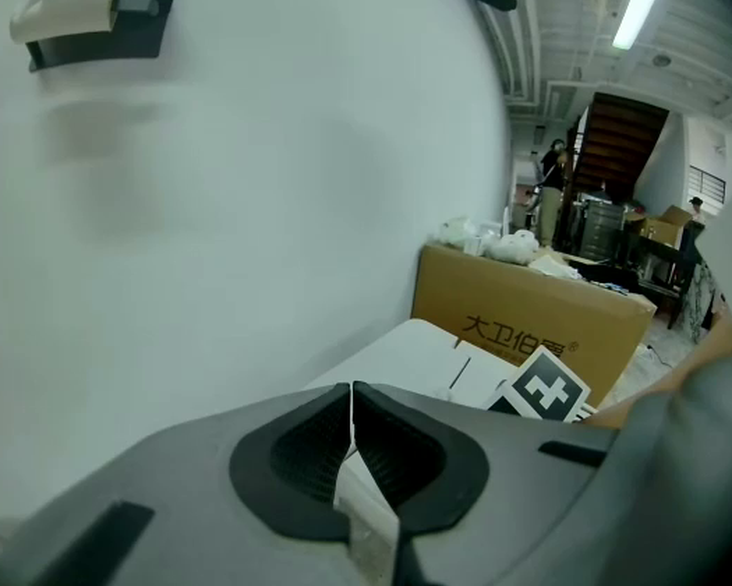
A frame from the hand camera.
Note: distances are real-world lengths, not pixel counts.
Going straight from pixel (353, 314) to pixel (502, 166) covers 297.3 centimeters.
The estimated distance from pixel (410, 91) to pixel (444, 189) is 42.4 centimeters.
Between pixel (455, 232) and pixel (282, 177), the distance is 65.3 centimeters.
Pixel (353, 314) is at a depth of 55.1 centimeters.
